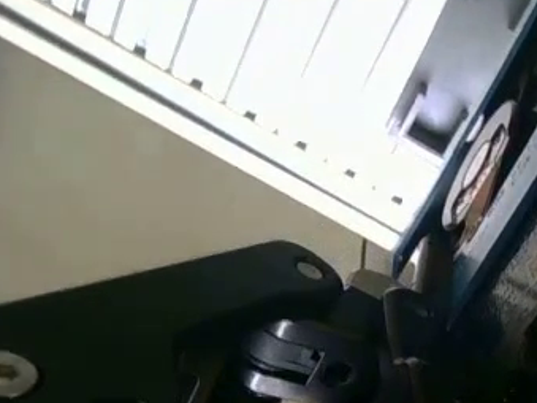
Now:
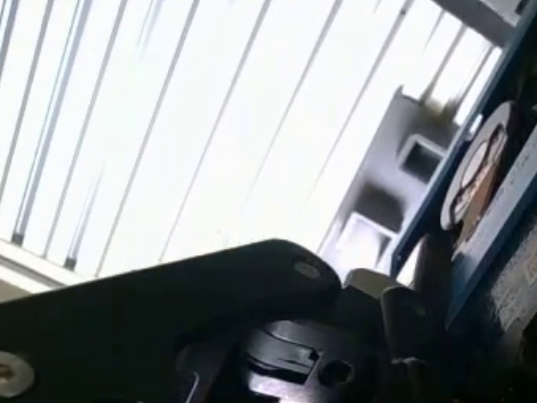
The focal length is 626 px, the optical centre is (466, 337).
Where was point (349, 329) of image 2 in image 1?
on the gripper
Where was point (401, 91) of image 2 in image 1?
out of view
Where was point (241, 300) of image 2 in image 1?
on the gripper
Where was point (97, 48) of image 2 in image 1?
out of view
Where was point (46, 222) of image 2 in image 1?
out of view
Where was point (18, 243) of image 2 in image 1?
[80, 20]
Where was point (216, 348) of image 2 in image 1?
on the gripper
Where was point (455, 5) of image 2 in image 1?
out of view
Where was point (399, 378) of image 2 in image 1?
on the gripper
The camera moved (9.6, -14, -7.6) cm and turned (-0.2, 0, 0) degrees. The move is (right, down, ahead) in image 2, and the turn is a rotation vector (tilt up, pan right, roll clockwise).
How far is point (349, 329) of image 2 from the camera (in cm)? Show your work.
In image 1: it moves with the camera, so can't triangulate
Depth ≈ 10.4 cm
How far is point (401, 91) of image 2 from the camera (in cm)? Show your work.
In image 1: out of view, so can't triangulate
Depth ≈ 44.1 cm
